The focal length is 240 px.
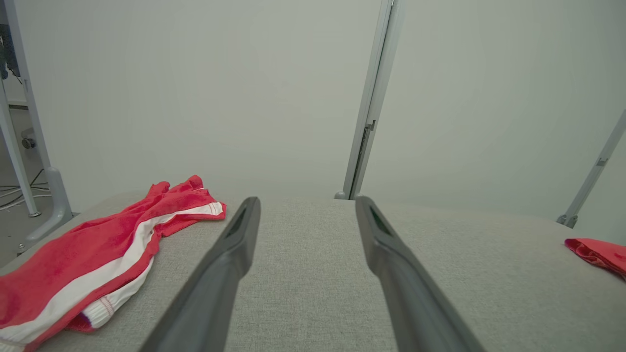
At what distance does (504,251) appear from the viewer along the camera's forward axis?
386 millimetres

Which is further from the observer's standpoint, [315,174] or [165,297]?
[315,174]

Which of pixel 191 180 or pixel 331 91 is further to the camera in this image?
pixel 331 91

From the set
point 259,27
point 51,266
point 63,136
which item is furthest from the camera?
point 63,136

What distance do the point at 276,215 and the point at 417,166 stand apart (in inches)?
25.05

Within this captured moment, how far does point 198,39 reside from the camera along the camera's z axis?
637 millimetres

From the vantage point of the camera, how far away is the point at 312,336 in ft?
0.71

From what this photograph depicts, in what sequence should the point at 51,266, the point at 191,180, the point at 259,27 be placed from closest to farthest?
the point at 51,266 → the point at 191,180 → the point at 259,27

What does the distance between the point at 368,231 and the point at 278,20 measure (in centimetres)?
73.1

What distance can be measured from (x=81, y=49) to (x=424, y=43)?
960 millimetres

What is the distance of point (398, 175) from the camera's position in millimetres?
861

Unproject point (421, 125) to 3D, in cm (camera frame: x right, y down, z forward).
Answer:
(36.2, -20.5, 79.1)

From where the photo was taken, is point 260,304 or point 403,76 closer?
point 260,304

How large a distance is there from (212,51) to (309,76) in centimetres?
27.7

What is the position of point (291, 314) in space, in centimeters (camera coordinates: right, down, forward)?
(-2.1, 12.4, 23.3)

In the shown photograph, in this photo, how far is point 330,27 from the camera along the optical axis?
654 mm

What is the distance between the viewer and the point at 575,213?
1009 millimetres

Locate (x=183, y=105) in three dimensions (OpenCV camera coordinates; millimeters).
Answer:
(-383, -243, 704)

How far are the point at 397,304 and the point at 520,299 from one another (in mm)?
338

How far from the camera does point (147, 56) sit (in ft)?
2.10

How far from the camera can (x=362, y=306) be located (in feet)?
0.82

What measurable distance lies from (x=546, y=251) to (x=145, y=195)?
0.74 m

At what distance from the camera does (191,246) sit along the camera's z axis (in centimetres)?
30.6
